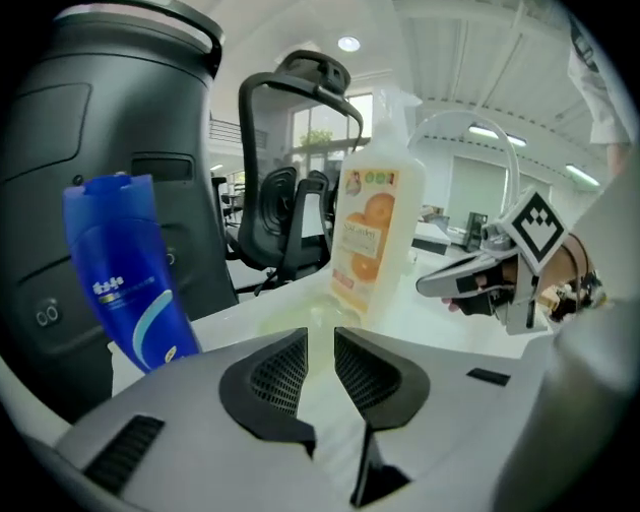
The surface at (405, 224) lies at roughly 5.8 inches from the camera.
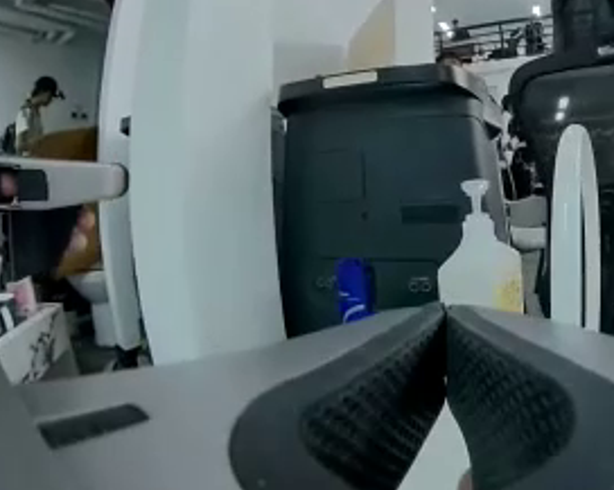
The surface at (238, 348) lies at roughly 31.3 inches from the camera.
